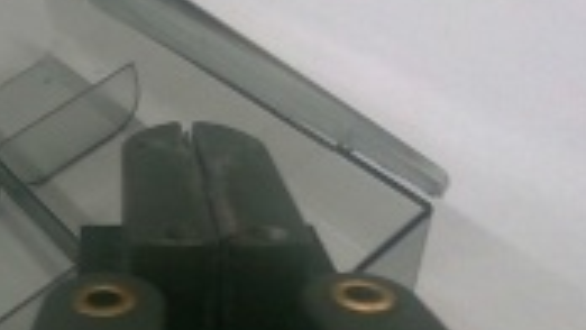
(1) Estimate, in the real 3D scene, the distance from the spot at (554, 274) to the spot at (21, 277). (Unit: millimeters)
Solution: 153 mm or so.
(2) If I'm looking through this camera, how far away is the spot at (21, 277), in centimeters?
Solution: It's about 21.1 cm away.
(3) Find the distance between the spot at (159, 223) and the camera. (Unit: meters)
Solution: Looks like 0.083 m.
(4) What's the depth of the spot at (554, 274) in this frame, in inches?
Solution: 8.7 in.
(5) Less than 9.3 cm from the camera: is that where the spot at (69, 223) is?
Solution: no
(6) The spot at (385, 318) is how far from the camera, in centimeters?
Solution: About 7.4 cm.
